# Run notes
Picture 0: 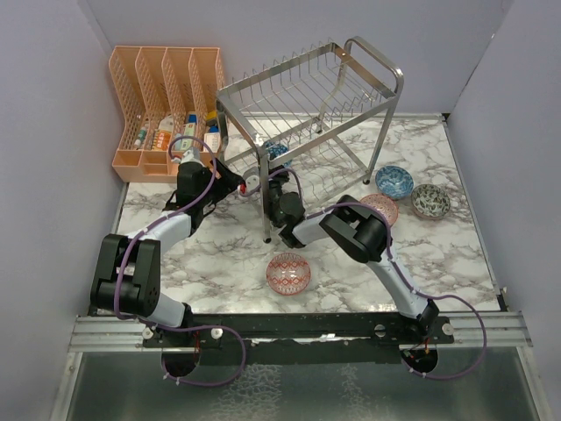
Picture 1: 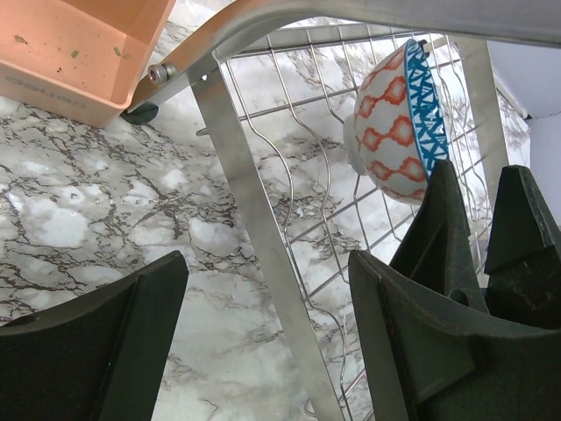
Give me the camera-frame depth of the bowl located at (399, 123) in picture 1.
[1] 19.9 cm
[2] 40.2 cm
[1]
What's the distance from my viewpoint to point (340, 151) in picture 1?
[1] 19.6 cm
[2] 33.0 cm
[2]
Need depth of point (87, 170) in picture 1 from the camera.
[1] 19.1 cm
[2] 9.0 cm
[1]
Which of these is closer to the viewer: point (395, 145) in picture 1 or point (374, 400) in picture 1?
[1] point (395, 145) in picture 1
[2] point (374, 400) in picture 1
[2]
